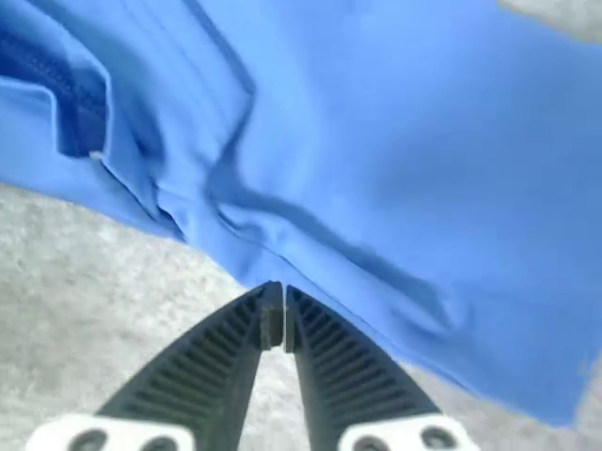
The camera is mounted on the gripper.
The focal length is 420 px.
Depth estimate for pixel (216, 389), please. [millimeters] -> Around 89 millimeters.
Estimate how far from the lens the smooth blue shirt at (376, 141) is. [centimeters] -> It's roughly 15.8 centimeters from the lens.
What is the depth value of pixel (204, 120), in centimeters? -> That's 15.4 centimeters.
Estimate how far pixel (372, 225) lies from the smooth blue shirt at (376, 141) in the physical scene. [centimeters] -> ~3.5 centimeters
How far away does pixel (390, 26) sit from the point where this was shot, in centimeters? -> Approximately 14.3 centimeters.
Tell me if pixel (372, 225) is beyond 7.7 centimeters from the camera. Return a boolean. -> True
